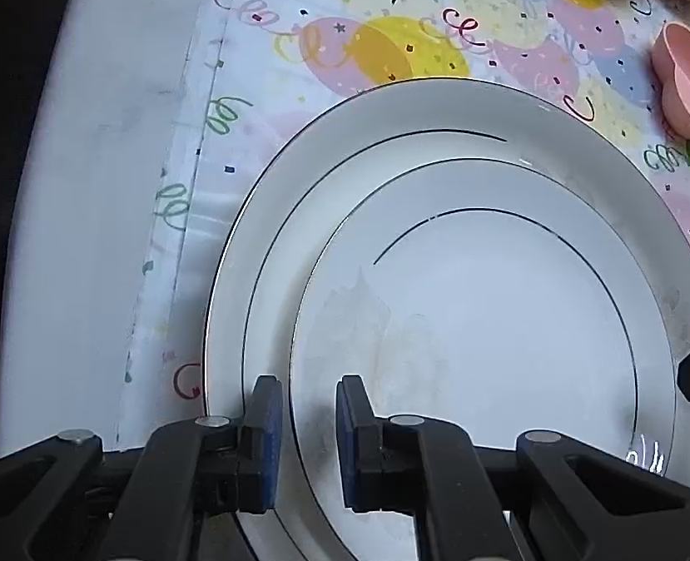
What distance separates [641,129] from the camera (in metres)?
0.30

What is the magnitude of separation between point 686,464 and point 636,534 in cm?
17.9

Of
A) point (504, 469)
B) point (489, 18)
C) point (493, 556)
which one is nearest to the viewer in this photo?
point (493, 556)

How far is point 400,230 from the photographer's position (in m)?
0.20

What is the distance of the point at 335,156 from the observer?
0.19 metres

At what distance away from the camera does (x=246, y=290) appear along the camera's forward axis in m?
0.17

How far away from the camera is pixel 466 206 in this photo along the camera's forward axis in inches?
8.21

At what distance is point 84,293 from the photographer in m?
0.18

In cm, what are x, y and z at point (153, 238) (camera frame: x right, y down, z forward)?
(-6.1, -1.3, 19.4)

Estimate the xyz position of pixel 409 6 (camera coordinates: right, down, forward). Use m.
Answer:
(0.030, -0.123, 0.262)

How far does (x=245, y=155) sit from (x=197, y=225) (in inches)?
1.26

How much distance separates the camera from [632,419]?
0.717 feet

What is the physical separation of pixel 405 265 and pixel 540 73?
0.15 m

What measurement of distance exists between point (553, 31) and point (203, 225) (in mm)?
212

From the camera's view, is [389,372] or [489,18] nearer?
[389,372]

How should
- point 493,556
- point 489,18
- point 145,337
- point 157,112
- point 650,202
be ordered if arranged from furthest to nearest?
point 489,18 → point 650,202 → point 157,112 → point 145,337 → point 493,556

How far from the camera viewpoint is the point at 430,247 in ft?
0.66

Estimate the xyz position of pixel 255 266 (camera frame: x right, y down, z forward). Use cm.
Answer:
(-2.4, -0.4, 17.0)

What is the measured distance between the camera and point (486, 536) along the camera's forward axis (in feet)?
0.23

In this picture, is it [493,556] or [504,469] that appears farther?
[504,469]

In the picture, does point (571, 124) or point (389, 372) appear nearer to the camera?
point (389, 372)

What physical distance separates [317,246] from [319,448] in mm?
58

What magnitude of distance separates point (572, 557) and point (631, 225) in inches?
7.58
